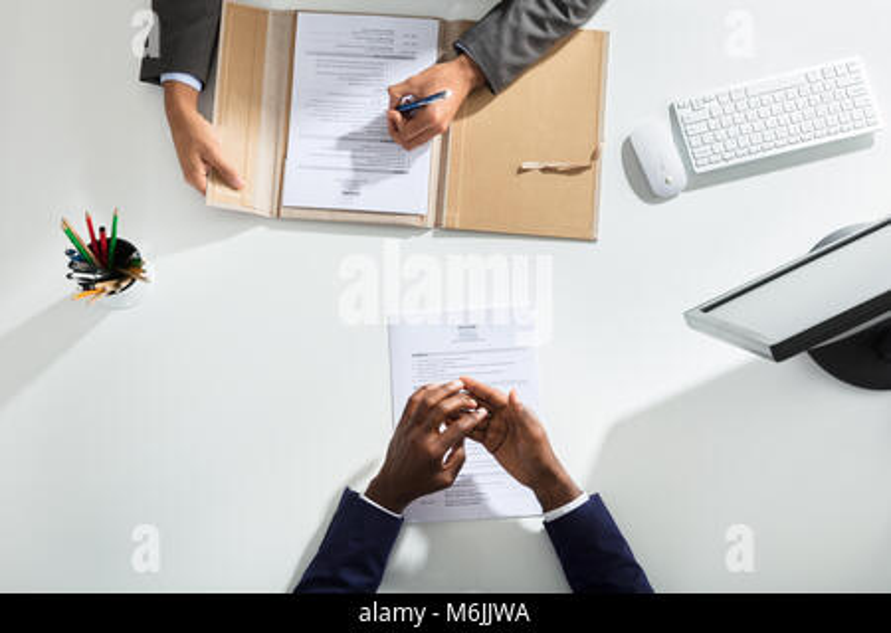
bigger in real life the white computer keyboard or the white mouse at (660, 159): the white computer keyboard
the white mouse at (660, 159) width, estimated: 0.2 ft
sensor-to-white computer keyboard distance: 4.2 ft
